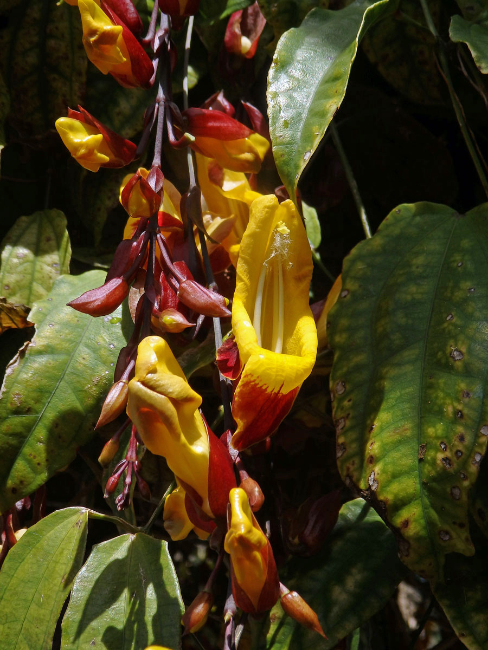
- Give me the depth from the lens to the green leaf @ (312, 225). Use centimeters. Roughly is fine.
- approximately 26cm
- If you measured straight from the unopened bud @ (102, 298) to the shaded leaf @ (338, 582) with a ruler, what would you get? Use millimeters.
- approximately 90mm
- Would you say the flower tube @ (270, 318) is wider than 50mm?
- nope
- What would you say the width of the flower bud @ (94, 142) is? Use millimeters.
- approximately 10mm
